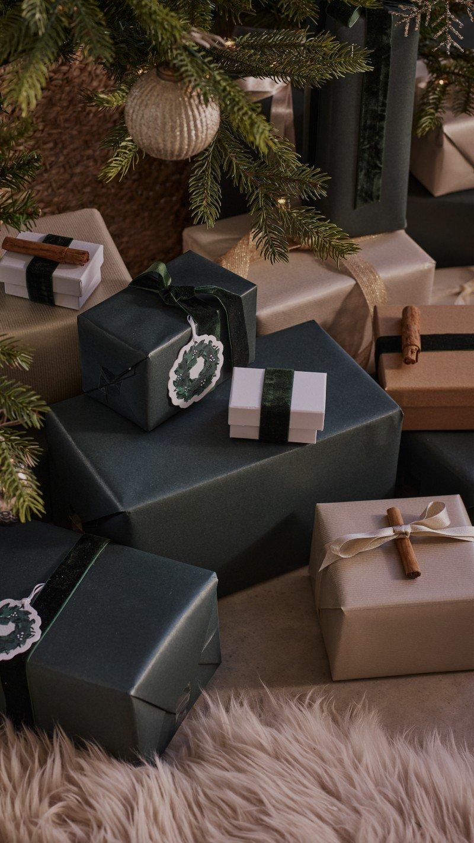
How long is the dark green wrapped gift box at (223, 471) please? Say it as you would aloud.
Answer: thirty-one centimetres
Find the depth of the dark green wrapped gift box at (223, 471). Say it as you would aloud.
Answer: one hundred two centimetres
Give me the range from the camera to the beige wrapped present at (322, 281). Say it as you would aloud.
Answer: one hundred eighteen centimetres
